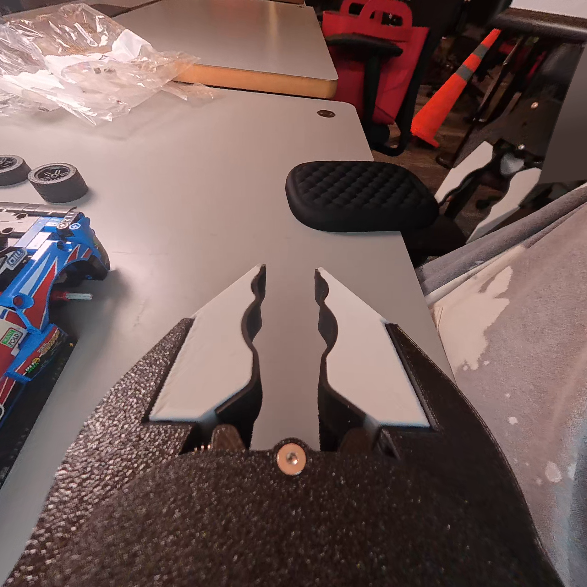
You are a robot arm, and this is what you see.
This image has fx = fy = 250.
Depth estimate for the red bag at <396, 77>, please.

89.3 cm

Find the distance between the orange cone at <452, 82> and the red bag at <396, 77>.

154.0 cm

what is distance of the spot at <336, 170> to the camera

32.3 cm

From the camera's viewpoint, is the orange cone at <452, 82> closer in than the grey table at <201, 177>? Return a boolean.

False

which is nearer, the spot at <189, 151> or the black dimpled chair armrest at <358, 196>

The black dimpled chair armrest at <358, 196>

